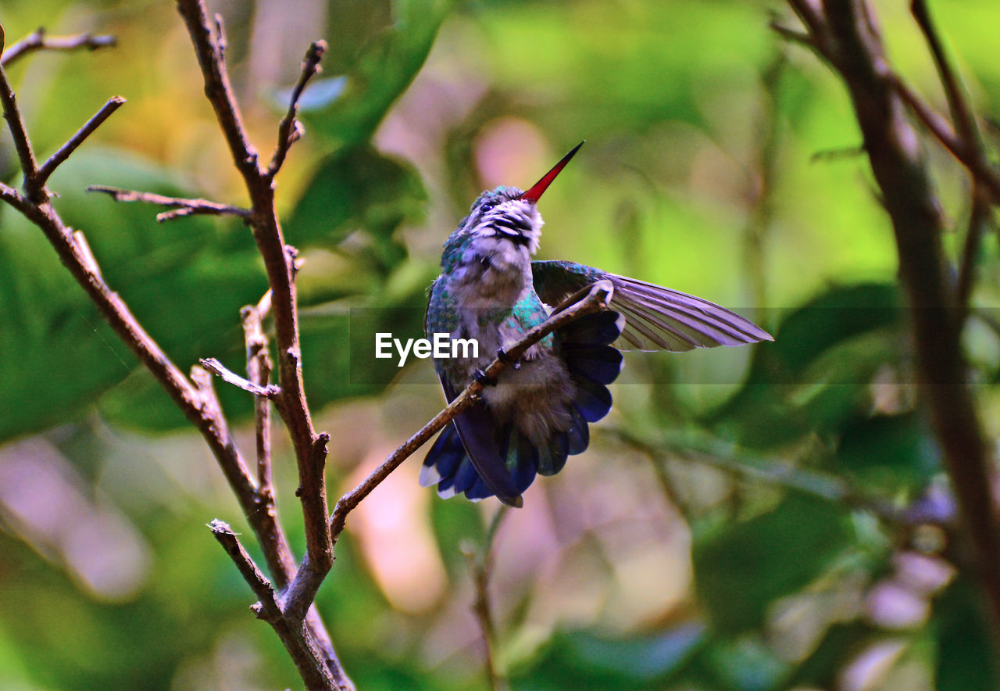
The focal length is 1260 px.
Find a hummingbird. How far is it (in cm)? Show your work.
Pixel: (549, 367)
Edges: (438, 493), (582, 142)
Size in pixels = sqrt((582 - 438)**2 + (493 - 142)**2) = 379 px
Actual size ~ 7.4 cm
Distance from the camera = focal length * actual size / size in pixels = 1260 * 7.4 / 379 = 24.6 cm
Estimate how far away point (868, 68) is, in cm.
27.4
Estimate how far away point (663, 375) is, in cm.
34.6
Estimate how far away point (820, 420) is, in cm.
33.5
